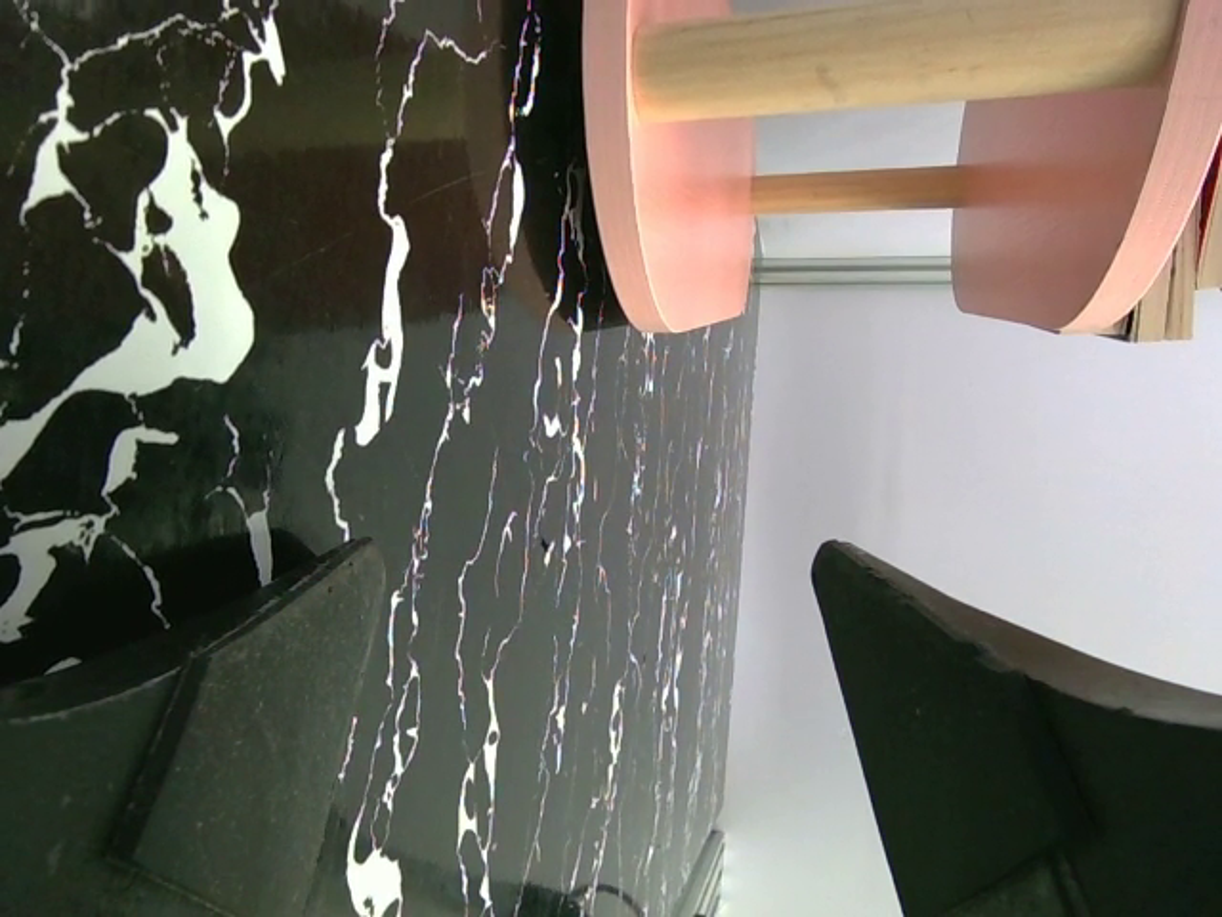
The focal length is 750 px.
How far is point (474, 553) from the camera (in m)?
0.21
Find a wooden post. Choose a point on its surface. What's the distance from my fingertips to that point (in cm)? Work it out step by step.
Where the fingertips would meet: pixel (604, 562), depth: about 14.9 cm
Wooden post: pixel (898, 52), depth: about 21.3 cm
Ahead = object depth - fingertip depth = 21.3 - 14.9 = 6.4 cm
Right of the fingertips: about 8.4 cm
Down from the fingertips: about -13.9 cm
Straight-line distance = sqrt(ahead^2 + right^2 + down^2) = sqrt(6.4^2 + 8.4^2 + (-13.9)^2) = 17.5 cm
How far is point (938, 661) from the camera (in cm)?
9.7
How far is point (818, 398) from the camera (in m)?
0.96
